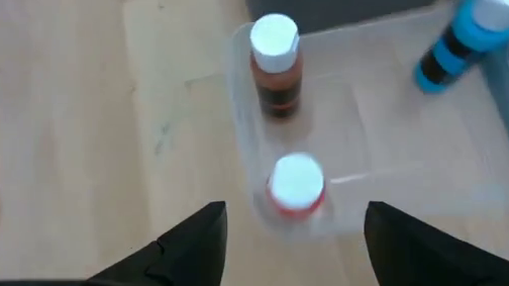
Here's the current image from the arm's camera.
In this photo, is the blue bottle at column 464, row 34 on the left or the right side of the gripper?
right

Using the blue bottle at column 464, row 34 as the anchor, say whether the brown bottle at column 275, row 51 is right or left of it in the image.
left

Robot gripper question: is the red paint bottle at column 294, row 185 within 8cm of the fingertips in a straight line?
Yes.

From the brown bottle at column 275, row 51, which vertical direction in the image leads to the red paint bottle at column 294, row 185? Say up or down.
down

To get to the red paint bottle at column 294, row 185, what vertical direction in the photo does the blue bottle at column 464, row 34 need to move in?
down

